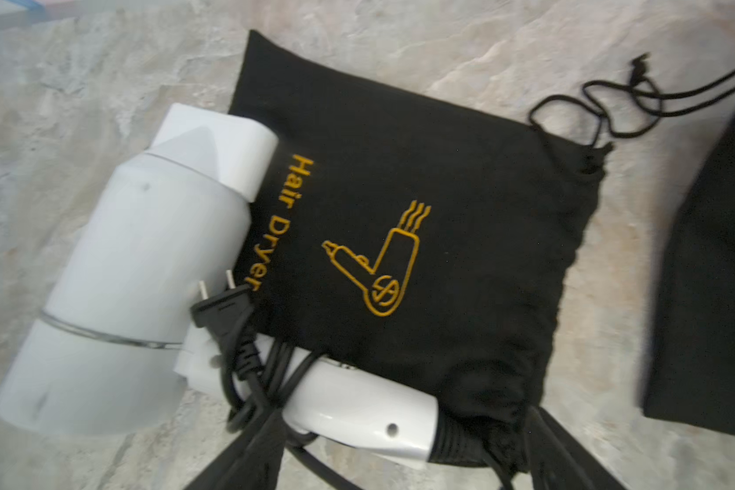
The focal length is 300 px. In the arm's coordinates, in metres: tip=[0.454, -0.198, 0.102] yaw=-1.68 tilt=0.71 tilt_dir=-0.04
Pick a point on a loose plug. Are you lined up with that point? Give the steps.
Loose plug: pixel (221, 303)
Spot straight below the gripper: (412, 384)
Gap right in the image ≈ -0.091 m
Gap up in the image ≈ 0.038 m
Image right, in the arm's axes = (cos(yaw), sin(yaw)) = (cos(-1.68), sin(-1.68)) = (-0.109, -0.994)
Image up, in the arm's axes = (-sin(yaw), cos(yaw)) = (0.994, -0.109)
Move = gap right × image right + gap up × image up = -0.091 × (-0.109, -0.994) + 0.038 × (0.994, -0.109) = (0.048, 0.086) m
Goal = tip + move = (0.454, -0.198) + (0.048, 0.086) = (0.502, -0.112) m
Distance to move = √(0.048² + 0.086²) = 0.098 m
Lined up (within 0.02 m)? 0.098 ≥ 0.02, so no
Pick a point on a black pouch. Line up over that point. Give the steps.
Black pouch: pixel (422, 189)
Spot straight below the gripper: (412, 384)
Gap right in the image ≈ 0.007 m
Gap up in the image ≈ 0.108 m
Image right, in the arm's axes = (cos(yaw), sin(yaw)) = (cos(-1.68), sin(-1.68)) = (-0.109, -0.994)
Image up, in the arm's axes = (-sin(yaw), cos(yaw)) = (0.994, -0.109)
Move = gap right × image right + gap up × image up = 0.007 × (-0.109, -0.994) + 0.108 × (0.994, -0.109) = (0.107, -0.019) m
Goal = tip + move = (0.454, -0.198) + (0.107, -0.019) = (0.561, -0.217) m
Distance to move = √(0.107² + (-0.019)²) = 0.109 m
Lined up before moving (within 0.02 m)? 0.109 ≥ 0.02, so no
